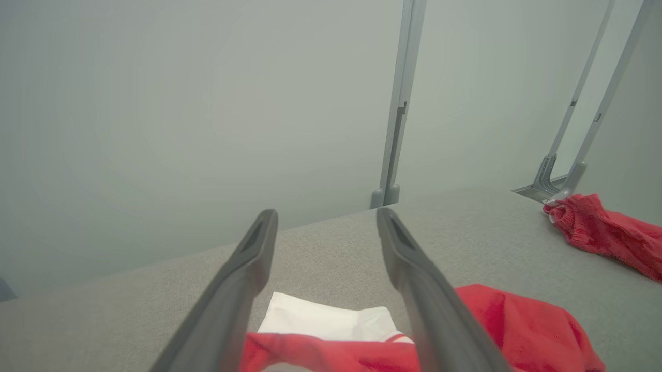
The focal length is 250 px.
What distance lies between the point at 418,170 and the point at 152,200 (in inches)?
29.70

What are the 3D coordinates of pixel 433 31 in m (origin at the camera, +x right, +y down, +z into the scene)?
(0.263, -0.430, 0.646)

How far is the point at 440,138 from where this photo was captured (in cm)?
83.6

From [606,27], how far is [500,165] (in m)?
0.668

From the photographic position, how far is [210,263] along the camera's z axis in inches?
12.88

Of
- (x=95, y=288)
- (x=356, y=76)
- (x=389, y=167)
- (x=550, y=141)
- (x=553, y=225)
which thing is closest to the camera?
(x=95, y=288)

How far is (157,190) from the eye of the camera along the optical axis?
53.8cm

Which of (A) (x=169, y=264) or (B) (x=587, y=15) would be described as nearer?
(A) (x=169, y=264)

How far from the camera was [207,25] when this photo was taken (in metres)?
0.449

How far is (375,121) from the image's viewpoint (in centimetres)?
69.8

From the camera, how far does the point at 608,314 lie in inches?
10.19

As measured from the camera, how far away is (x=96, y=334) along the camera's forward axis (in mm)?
228

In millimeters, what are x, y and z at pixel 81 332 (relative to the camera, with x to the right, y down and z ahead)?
(-238, 130, 228)

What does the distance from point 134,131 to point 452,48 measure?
800 millimetres

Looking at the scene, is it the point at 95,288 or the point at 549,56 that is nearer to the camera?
the point at 95,288

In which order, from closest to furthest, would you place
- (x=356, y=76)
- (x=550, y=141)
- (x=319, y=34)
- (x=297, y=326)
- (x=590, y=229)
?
(x=297, y=326), (x=590, y=229), (x=319, y=34), (x=356, y=76), (x=550, y=141)

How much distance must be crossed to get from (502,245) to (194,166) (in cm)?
59.0

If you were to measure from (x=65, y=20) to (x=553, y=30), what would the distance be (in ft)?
4.244

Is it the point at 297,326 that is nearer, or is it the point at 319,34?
the point at 297,326

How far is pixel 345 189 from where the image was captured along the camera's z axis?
760mm

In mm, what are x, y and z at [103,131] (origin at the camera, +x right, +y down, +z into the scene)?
(-418, -121, 451)

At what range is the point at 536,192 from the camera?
4.016 feet

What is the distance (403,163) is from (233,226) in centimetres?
54.1
